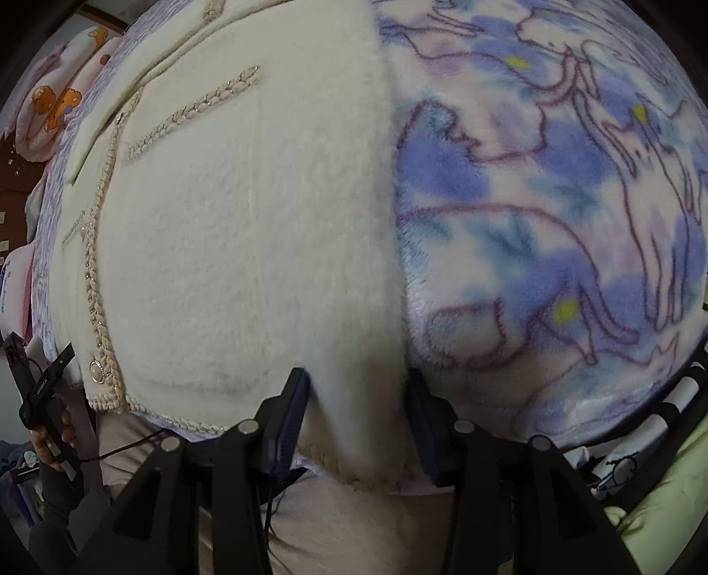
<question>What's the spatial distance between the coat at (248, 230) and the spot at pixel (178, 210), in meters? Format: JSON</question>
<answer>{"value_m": 0.047}</answer>
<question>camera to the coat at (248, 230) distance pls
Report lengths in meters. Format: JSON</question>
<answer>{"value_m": 0.111}</answer>
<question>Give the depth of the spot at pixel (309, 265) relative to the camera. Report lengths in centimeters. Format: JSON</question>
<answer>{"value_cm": 10.3}</answer>
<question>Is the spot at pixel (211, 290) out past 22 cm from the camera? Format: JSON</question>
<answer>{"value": false}</answer>
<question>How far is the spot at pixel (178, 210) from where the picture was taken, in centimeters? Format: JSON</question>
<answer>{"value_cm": 11.3}</answer>
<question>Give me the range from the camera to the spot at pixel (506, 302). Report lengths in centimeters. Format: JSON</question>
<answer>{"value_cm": 8.6}</answer>
